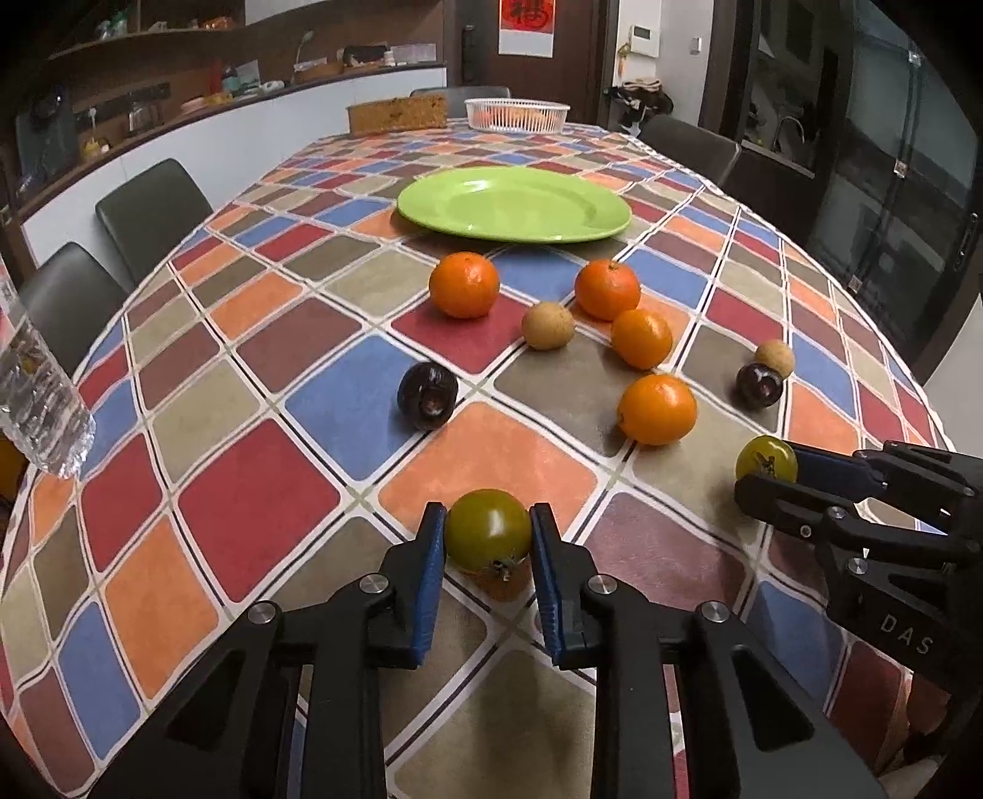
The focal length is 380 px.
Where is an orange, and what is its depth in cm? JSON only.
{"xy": [466, 278], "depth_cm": 19.0}
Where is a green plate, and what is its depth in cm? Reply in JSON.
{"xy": [499, 203], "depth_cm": 32.7}
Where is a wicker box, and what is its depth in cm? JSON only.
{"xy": [421, 112], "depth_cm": 69.7}
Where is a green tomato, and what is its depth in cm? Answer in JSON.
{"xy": [486, 528], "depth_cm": 10.2}
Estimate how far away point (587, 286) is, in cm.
20.1
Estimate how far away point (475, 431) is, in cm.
16.3
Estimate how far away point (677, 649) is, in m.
0.06
